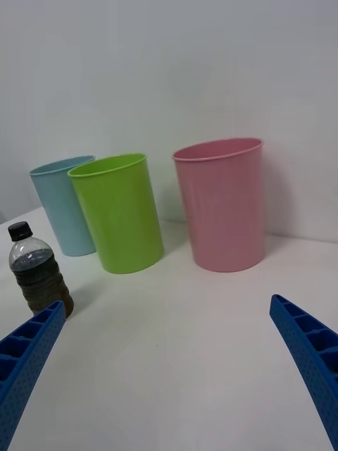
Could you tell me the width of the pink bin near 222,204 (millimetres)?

146 millimetres.

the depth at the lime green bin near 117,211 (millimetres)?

539 millimetres.

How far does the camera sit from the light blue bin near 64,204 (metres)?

0.649 metres.

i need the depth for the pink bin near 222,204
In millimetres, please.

475 millimetres.

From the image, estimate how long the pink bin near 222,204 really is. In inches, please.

10.6 inches.

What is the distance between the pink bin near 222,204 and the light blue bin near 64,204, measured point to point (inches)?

14.9 inches.

